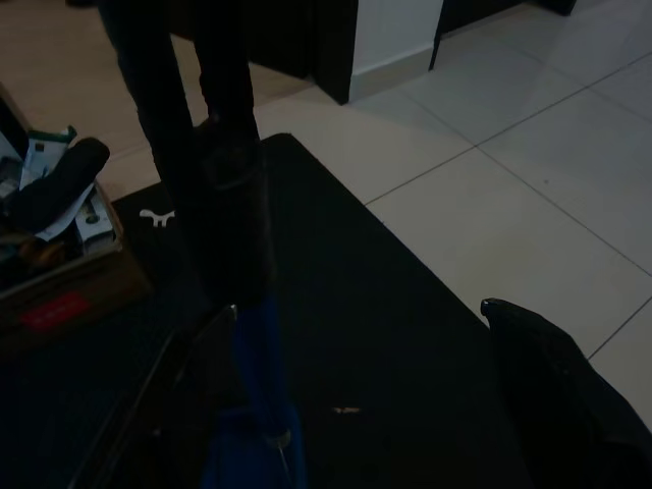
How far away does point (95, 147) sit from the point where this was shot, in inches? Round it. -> 29
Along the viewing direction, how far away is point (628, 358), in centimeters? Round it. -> 82
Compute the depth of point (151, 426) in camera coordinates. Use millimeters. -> 67
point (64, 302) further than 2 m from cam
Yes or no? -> no
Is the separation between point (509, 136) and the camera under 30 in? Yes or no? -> no
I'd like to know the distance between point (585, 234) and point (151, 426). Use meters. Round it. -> 1.16
